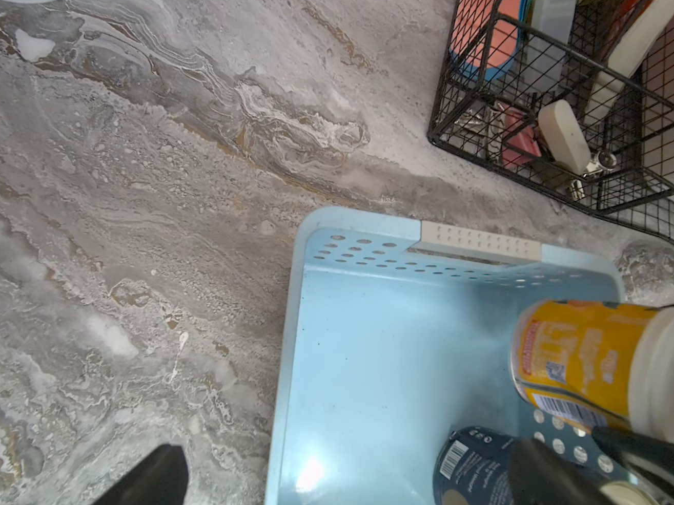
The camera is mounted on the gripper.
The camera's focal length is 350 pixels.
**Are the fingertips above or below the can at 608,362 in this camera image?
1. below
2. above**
1

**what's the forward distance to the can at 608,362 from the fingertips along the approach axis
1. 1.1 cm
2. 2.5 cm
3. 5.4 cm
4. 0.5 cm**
3

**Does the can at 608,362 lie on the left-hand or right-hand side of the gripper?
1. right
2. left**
1

